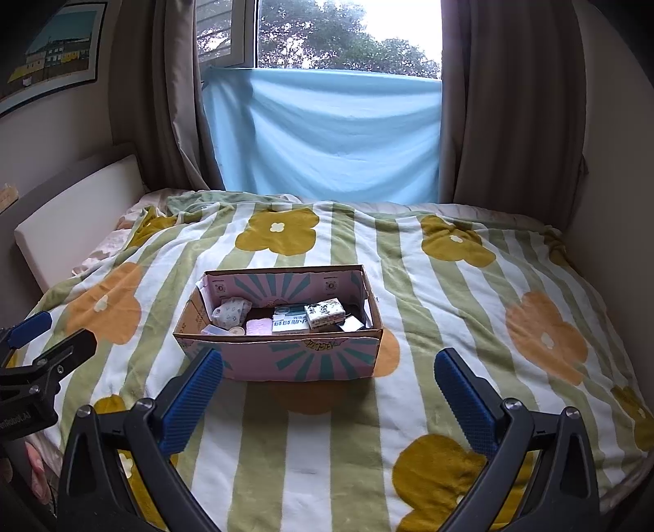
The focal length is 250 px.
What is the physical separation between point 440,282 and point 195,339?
532 mm

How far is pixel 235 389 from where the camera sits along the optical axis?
1.196ft

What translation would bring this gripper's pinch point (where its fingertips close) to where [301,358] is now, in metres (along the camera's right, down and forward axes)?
(-0.037, 0.076, 0.217)

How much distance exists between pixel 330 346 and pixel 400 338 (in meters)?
0.166

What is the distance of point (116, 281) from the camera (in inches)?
18.69

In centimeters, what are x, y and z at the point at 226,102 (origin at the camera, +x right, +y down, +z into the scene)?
(-46.9, -82.5, 88.2)

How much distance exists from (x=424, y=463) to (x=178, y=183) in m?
1.303

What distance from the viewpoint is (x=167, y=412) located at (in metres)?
0.063

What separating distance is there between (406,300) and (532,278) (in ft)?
1.313

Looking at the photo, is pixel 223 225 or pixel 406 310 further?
pixel 223 225

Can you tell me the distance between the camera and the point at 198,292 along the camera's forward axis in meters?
0.421

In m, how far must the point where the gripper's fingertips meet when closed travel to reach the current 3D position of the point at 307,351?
0.219

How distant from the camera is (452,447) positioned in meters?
0.266

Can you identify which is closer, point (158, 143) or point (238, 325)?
point (238, 325)

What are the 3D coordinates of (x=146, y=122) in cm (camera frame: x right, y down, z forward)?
(-84.7, -74.0, 77.3)

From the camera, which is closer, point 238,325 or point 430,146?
point 238,325

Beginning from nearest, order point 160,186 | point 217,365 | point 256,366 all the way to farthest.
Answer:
point 217,365 < point 256,366 < point 160,186

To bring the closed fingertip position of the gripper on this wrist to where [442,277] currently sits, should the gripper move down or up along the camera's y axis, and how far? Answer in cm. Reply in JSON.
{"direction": "up", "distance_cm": 4.3}

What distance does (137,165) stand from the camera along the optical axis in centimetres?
79.1

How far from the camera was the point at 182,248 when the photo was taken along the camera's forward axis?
23.63 inches

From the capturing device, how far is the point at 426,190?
1069 millimetres

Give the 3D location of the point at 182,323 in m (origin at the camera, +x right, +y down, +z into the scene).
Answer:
(-0.234, 0.070, 0.353)

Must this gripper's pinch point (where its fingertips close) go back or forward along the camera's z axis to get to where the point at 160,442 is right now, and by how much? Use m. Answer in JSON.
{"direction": "back", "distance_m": 0.075}

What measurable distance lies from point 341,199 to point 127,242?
939mm

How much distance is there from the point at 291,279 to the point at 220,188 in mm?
880

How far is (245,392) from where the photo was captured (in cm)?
36.2

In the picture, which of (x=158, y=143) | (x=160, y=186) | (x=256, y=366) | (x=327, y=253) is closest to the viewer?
(x=256, y=366)
